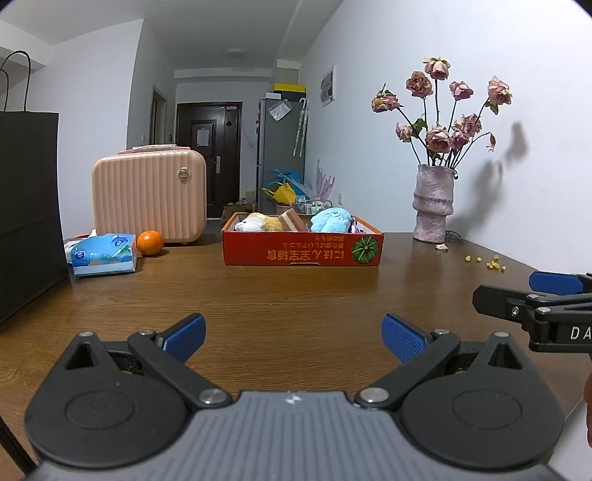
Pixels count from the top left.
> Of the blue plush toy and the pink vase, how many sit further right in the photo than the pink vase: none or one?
None
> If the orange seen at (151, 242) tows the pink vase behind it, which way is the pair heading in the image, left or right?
Left
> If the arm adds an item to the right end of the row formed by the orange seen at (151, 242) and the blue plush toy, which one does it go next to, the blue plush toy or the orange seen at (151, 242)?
The blue plush toy
